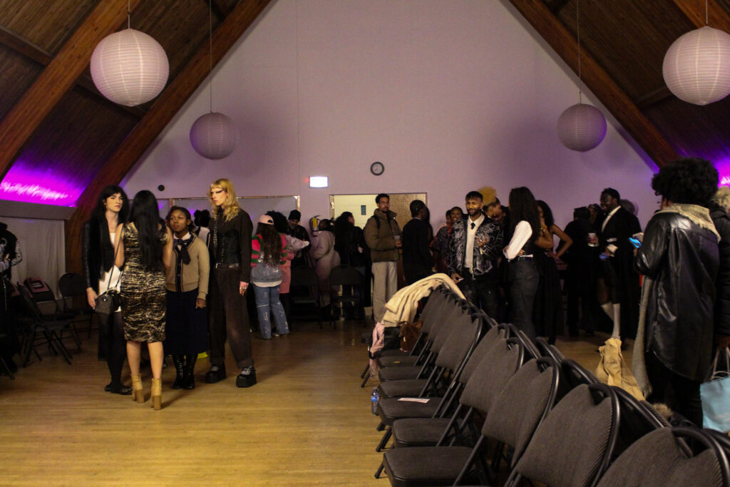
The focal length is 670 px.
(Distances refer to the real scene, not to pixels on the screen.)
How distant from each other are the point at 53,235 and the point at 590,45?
324 inches

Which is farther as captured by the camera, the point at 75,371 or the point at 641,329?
the point at 75,371

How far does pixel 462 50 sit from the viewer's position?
35.0 ft

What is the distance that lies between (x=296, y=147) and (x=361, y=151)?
3.44 ft

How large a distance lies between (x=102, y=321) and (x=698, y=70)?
5.34 meters

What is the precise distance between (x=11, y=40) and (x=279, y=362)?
4161 millimetres

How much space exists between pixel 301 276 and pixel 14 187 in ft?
12.7

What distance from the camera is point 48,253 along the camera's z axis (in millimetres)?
9539

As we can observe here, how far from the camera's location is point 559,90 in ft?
34.8

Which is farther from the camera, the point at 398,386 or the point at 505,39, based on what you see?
the point at 505,39

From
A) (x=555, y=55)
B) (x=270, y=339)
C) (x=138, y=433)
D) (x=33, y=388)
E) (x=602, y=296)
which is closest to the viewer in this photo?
(x=138, y=433)

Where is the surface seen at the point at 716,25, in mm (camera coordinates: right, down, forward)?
(3358, -2086, 6371)

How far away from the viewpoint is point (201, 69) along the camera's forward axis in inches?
404

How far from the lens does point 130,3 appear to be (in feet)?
23.2

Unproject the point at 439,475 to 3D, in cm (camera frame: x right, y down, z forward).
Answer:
(26, 81, 233)

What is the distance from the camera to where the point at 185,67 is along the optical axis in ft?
33.2

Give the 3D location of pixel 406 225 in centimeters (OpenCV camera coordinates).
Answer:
(48, -20, 765)

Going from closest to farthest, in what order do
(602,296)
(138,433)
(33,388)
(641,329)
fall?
(641,329) → (138,433) → (33,388) → (602,296)

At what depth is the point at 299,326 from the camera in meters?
9.14

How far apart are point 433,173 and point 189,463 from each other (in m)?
7.70

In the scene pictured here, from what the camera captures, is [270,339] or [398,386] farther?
[270,339]

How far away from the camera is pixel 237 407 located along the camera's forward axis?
4.78m

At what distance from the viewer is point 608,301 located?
259 inches
